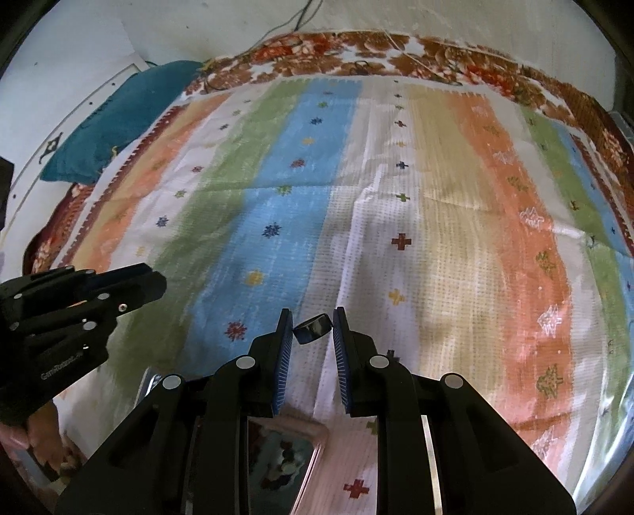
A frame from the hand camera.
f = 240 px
So how far is the spot at [216, 324] from the spot at [409, 70]? Use cm. -> 68.3 centimeters
So how far is the spot at [403, 223] from the spot at [179, 371]? Use cm. -> 27.7 centimeters
So how far is the spot at [216, 105] from the spot at [134, 287]? Use cm. -> 57.7 centimeters
the camera and the spot at [134, 287] less than 30 centimeters apart? (Y/N) -> Y
Ranking the spot at [216, 324] and the spot at [409, 70] by distance from the camera, which comes out farther? -> The spot at [409, 70]
